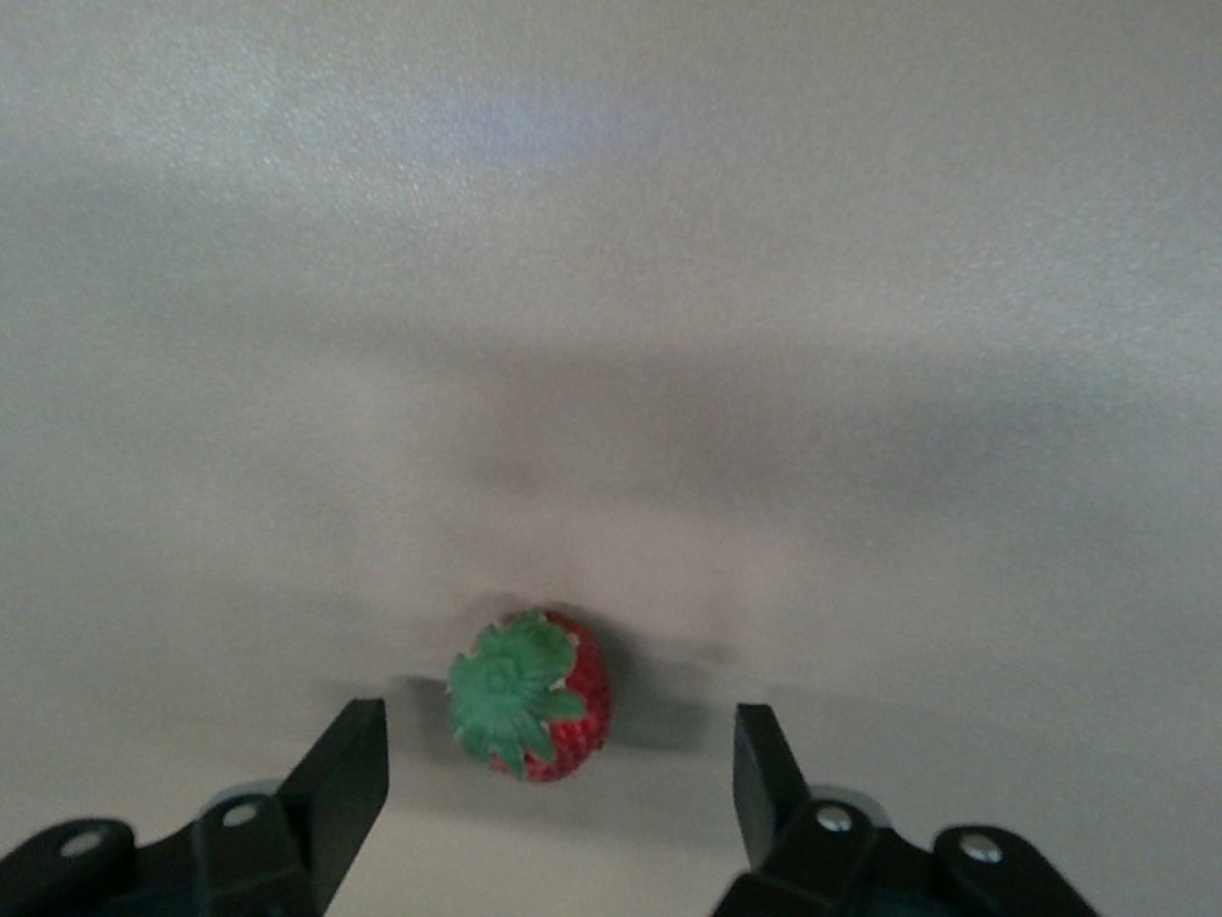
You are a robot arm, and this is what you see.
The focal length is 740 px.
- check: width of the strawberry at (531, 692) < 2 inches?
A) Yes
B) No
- A)
